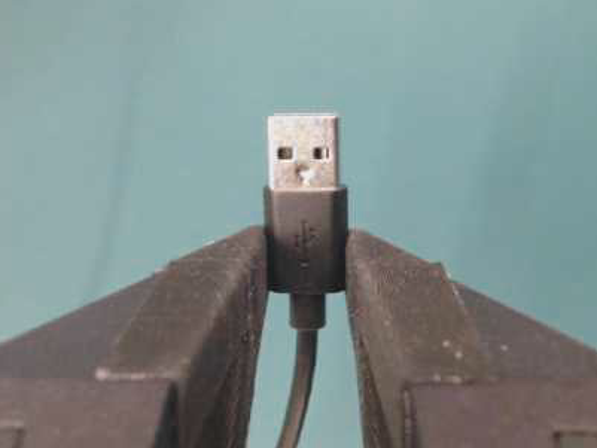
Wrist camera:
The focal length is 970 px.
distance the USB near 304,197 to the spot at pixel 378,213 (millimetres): 125
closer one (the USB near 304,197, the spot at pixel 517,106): USB near 304,197
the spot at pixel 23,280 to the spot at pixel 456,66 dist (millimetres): 137
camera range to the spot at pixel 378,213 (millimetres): 282
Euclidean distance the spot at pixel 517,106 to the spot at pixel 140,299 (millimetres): 211
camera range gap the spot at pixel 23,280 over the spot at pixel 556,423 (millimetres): 173
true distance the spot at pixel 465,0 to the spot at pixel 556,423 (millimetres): 227
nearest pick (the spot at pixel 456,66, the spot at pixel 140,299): spot at pixel 140,299
